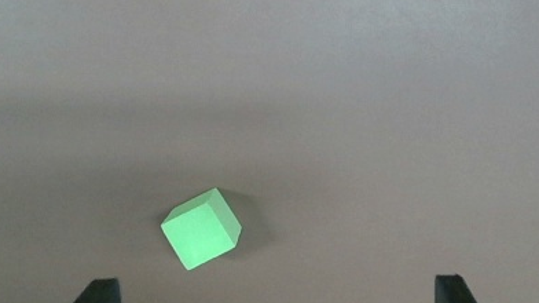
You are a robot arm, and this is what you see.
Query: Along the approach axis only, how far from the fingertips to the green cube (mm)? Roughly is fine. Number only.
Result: 397
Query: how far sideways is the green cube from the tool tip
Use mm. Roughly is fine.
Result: left by 110
